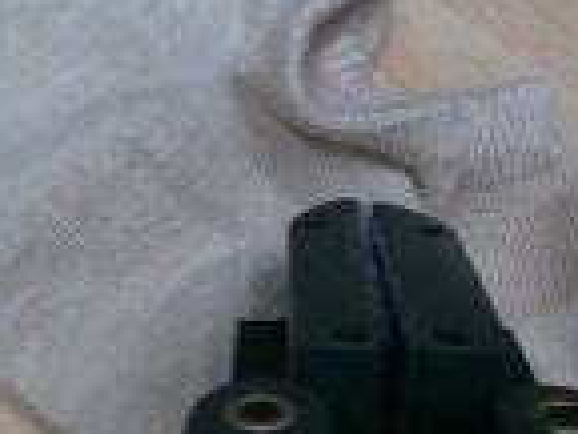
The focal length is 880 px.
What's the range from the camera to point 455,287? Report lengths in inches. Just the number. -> 3.3
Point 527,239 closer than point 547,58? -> yes
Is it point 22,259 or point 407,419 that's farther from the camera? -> point 22,259
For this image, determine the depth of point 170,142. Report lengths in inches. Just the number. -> 4.0
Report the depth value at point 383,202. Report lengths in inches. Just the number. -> 3.9
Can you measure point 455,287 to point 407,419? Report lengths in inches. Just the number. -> 0.6
